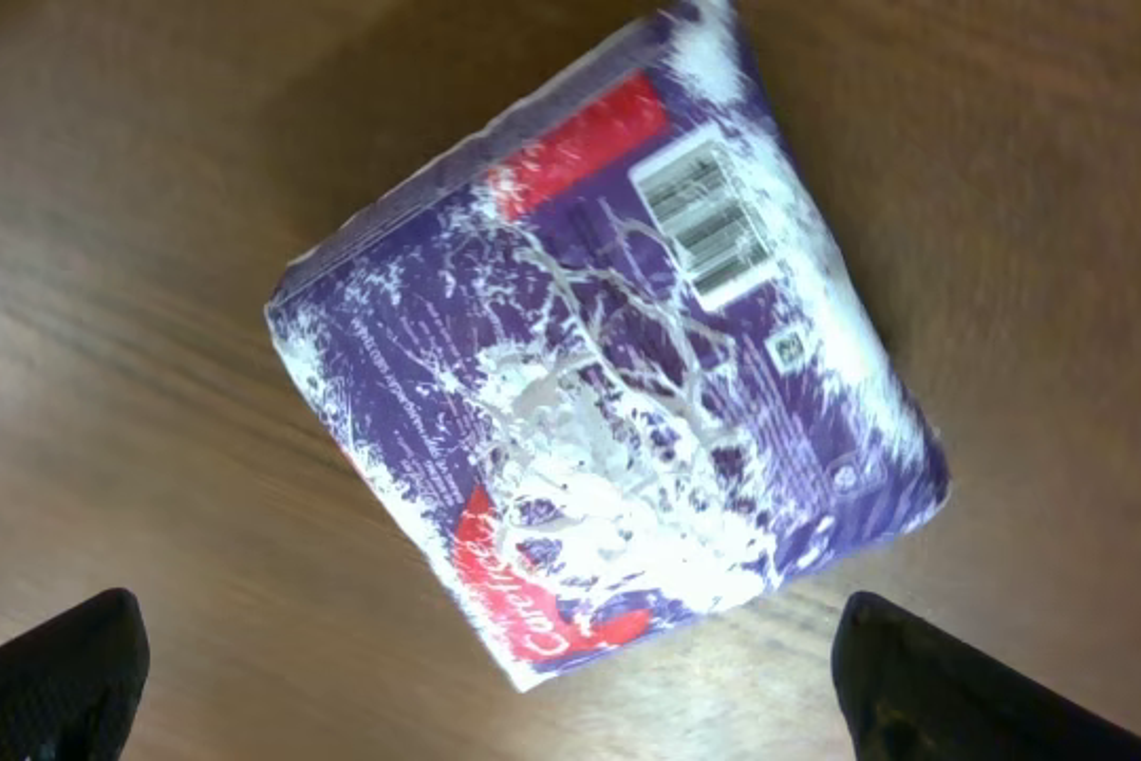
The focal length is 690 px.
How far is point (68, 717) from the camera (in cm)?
7.9
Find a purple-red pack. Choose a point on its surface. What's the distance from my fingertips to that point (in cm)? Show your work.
Where the fingertips would meet: pixel (480, 630), depth ~ 9.5 cm
Purple-red pack: pixel (580, 347), depth ~ 14.2 cm
Ahead = object depth - fingertip depth = 14.2 - 9.5 = 4.7 cm
Right of the fingertips ~ 2.0 cm
Down from the fingertips ~ -4.1 cm
Straight-line distance = sqrt(ahead**2 + right**2 + down**2) = sqrt(4.7**2 + 2.0**2 + (-4.1)**2) = 6.5 cm
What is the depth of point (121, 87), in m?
0.206
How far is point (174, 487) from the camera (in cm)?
25.4
